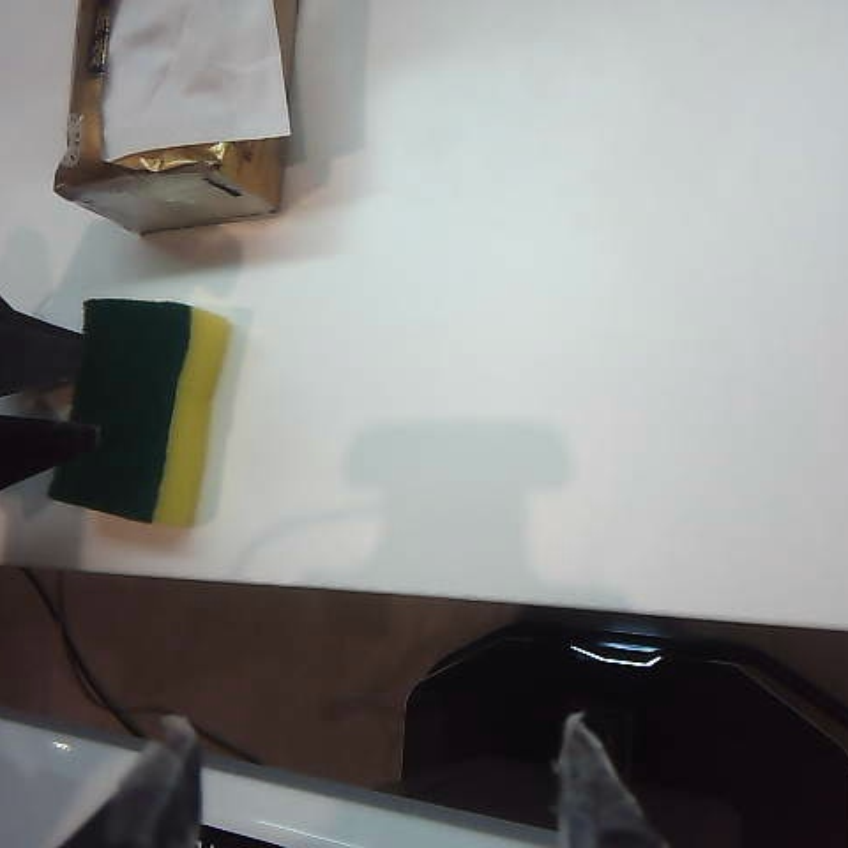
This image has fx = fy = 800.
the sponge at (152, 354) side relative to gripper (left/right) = Left.
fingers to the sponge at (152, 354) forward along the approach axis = 27 centimeters.
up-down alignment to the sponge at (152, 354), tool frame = Down: 9 centimeters.
